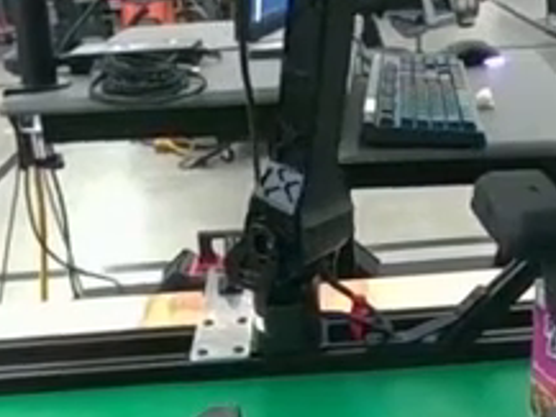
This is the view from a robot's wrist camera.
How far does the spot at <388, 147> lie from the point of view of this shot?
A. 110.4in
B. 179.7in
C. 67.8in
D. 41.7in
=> D. 41.7in
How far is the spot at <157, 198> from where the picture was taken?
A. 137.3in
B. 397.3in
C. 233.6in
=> A. 137.3in
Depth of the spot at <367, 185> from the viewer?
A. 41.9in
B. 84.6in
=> A. 41.9in
